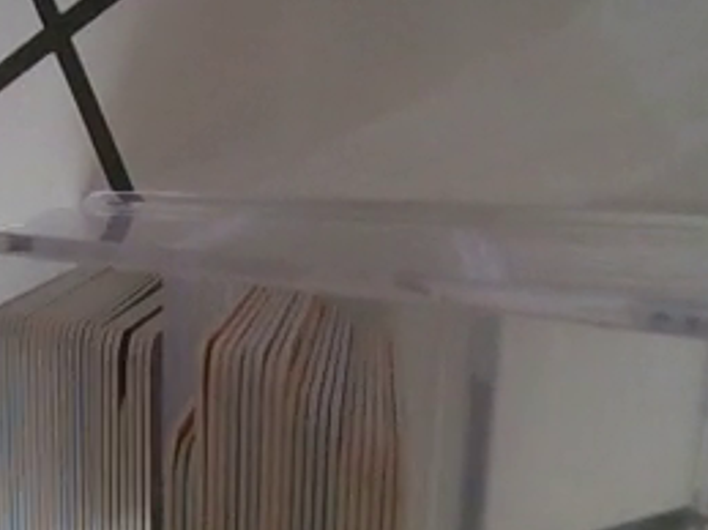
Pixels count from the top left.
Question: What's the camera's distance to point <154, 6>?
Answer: 162mm

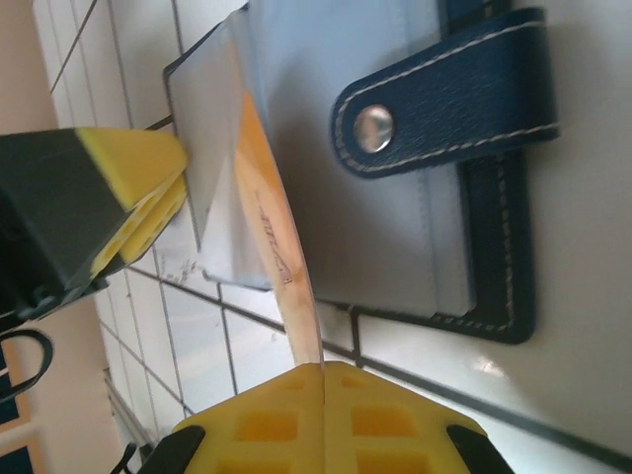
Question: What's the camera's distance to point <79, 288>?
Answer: 156mm

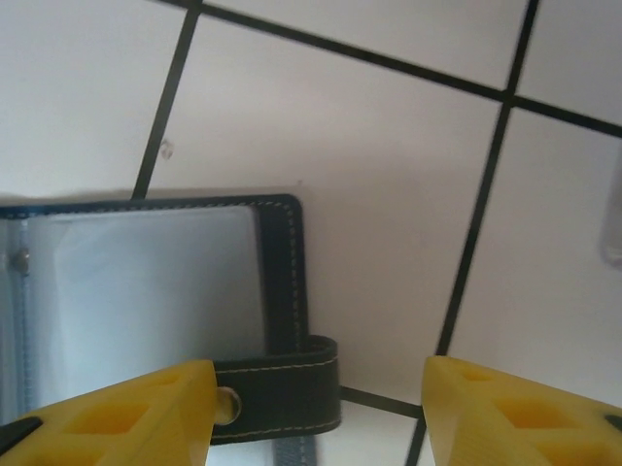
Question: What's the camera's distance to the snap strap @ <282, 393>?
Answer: 100mm

